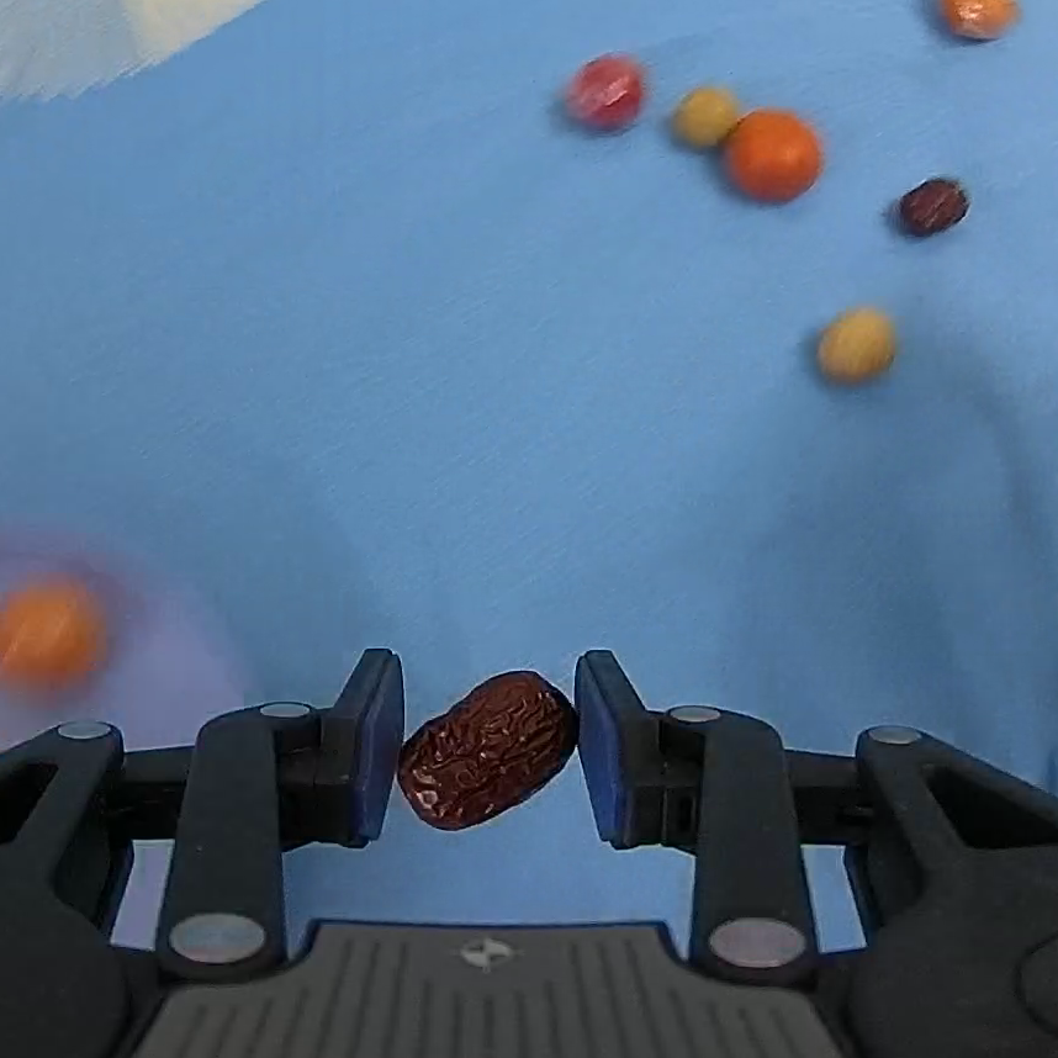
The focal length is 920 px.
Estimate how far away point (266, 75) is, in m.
0.393
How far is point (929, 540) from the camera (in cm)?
27.9
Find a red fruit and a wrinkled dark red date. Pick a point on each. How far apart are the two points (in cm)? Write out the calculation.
Red fruit: pixel (606, 95), depth ≈ 34.9 cm
Wrinkled dark red date: pixel (503, 741), depth ≈ 13.7 cm
Offset across the image ≈ 19.3 cm
Depth offset = 34.9 - 13.7 = 21.2 cm
Total distance = sqrt(offset across the image^2 + depth offset^2) = sqrt(19.3^2 + 21.2^2) = 28.7 cm
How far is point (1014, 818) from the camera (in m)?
0.076
